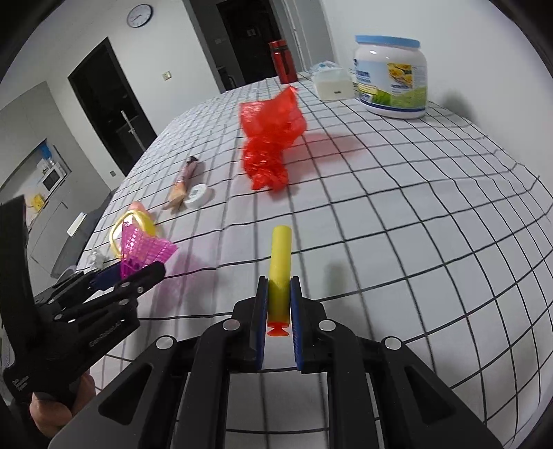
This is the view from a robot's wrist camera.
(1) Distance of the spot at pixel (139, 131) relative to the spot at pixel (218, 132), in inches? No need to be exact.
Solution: approx 97 in
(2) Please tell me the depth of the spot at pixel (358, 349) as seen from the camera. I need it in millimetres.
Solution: It's 62 mm away.
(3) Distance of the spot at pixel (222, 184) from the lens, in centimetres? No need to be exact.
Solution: I'd say 28 cm.
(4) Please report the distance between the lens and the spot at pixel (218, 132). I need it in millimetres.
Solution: About 429 mm from the camera.
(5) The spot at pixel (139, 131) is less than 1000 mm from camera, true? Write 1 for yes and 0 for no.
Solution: 0
